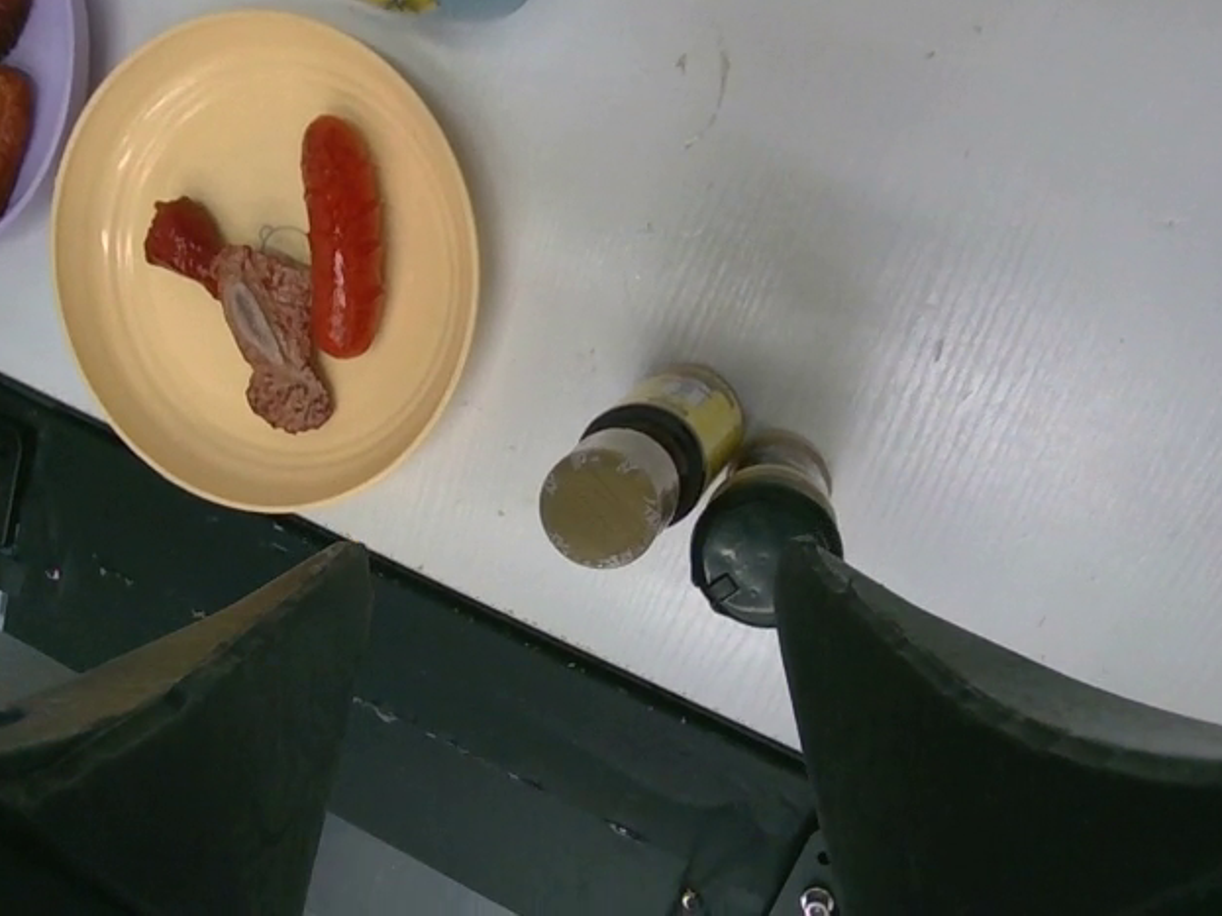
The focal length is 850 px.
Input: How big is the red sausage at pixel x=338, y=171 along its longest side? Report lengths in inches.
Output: approximately 3.7 inches
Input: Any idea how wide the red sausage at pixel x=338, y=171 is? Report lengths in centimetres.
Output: approximately 2.7 centimetres
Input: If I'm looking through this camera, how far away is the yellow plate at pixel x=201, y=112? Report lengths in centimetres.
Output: approximately 35.4 centimetres
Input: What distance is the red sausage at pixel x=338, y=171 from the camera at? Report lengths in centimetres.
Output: approximately 32.4 centimetres
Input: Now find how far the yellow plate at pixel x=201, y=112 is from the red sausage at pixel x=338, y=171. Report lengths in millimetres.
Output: approximately 81 millimetres
